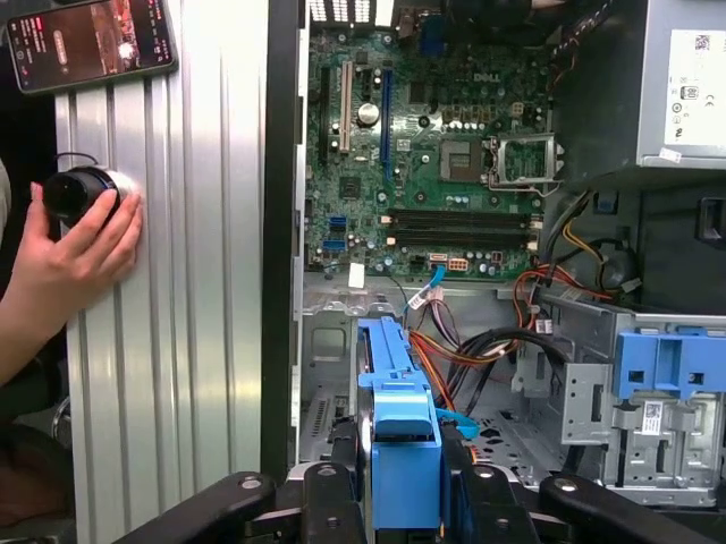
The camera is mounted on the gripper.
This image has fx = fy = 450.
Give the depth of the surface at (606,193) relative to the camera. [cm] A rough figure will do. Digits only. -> 46
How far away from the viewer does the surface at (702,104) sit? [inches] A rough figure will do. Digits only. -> 12
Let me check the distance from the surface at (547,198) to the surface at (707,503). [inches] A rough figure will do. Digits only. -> 11
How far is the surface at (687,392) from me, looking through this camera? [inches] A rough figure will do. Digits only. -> 12
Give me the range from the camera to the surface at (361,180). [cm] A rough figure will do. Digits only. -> 46
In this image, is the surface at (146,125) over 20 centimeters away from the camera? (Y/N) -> Y
